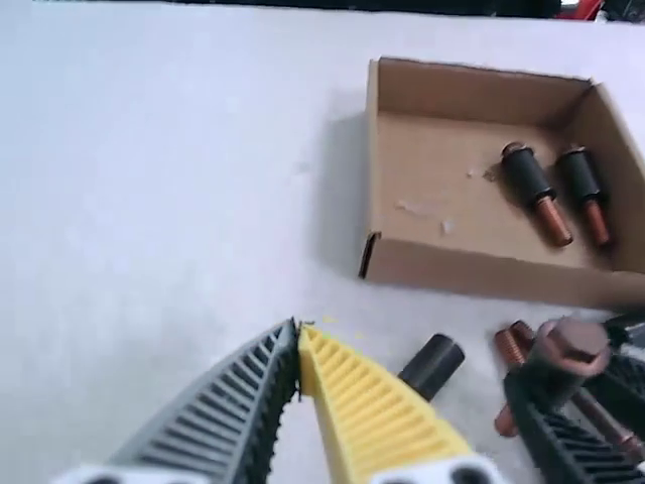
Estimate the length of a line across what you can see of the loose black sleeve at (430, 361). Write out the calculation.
Physical size ≈ 1.7 cm
Edges: (418, 352), (449, 377)
Apparent size = √((449 − 418)² + (377 − 352)²) = 40 px
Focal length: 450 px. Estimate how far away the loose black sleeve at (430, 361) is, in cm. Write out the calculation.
Distance from the camera = focal length × physical size ÷ apparent size = 450 × 1.7 ÷ 40 = 19.1 cm
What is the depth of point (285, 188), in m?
0.295
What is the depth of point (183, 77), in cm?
37.1
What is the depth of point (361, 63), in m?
0.392
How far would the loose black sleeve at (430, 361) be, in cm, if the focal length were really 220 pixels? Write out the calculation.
Distance from the camera = focal length × physical size ÷ apparent size = 220 × 1.7 ÷ 40 = 9.3 cm
